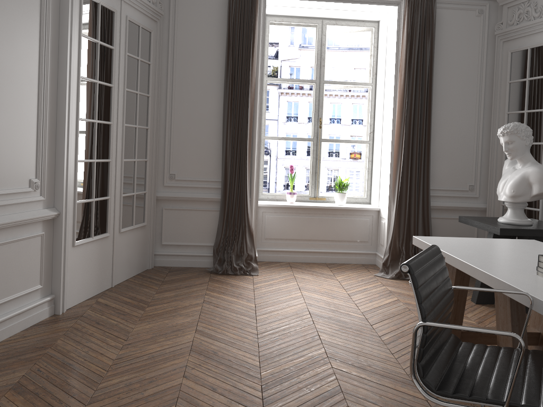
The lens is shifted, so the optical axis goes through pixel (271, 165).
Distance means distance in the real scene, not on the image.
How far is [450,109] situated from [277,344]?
3.47 metres

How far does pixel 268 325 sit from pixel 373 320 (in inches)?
33.6

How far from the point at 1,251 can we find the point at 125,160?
155cm

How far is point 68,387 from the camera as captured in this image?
251cm

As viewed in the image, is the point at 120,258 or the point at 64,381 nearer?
the point at 64,381

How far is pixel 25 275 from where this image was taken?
10.8 ft

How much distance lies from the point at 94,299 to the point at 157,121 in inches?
76.6

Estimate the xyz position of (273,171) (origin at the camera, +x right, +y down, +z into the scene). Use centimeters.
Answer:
(4, 11, 878)

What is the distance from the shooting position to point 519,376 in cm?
167

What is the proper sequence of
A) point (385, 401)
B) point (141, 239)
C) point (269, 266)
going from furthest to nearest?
point (269, 266) → point (141, 239) → point (385, 401)

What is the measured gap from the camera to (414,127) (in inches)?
205

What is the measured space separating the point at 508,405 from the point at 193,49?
4.49 meters

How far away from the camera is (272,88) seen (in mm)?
8726

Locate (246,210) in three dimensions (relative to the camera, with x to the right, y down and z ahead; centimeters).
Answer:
(-28, 49, 513)

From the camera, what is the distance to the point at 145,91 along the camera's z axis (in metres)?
4.78

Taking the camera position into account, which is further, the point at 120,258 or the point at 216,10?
the point at 216,10

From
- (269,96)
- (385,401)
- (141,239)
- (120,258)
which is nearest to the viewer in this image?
(385,401)

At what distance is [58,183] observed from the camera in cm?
355

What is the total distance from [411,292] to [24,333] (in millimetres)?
3338

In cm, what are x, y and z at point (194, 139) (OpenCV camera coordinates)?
(-85, -29, 517)

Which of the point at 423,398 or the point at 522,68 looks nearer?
the point at 423,398

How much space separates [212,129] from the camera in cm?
518

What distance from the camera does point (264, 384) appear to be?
8.63ft
